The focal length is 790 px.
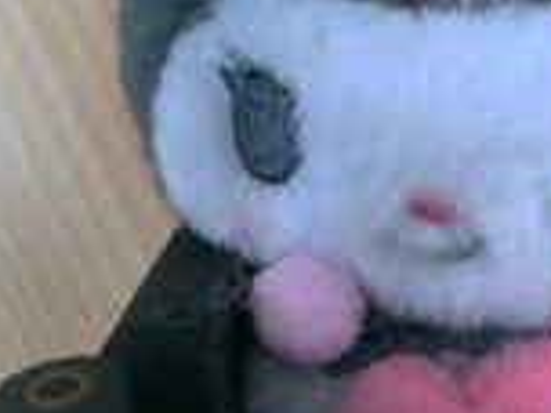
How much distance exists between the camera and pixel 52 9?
0.809ft

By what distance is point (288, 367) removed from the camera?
0.264 feet

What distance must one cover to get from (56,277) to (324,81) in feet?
0.65

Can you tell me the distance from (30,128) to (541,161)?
20.8 centimetres

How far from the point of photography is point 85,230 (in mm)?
250

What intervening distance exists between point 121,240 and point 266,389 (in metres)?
0.17

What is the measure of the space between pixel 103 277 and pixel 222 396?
0.591 feet

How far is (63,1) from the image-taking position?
24.6 centimetres

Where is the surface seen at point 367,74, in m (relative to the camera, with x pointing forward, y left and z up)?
(0.068, -0.008, 0.011)

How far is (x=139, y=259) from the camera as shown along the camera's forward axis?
9.77 inches

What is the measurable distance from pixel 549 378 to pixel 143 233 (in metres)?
0.19

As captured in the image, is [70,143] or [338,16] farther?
[70,143]

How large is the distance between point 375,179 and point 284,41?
15 mm

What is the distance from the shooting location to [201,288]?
77 mm

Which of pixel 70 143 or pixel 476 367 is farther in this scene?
pixel 70 143

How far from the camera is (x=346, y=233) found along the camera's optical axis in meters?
0.07

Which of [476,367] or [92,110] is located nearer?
[476,367]

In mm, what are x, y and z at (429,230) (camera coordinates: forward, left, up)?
(70, -14, -2)

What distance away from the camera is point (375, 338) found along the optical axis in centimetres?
7.8

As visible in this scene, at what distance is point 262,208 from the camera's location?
0.251ft

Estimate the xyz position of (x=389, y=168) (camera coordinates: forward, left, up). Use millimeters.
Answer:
(70, -10, 3)
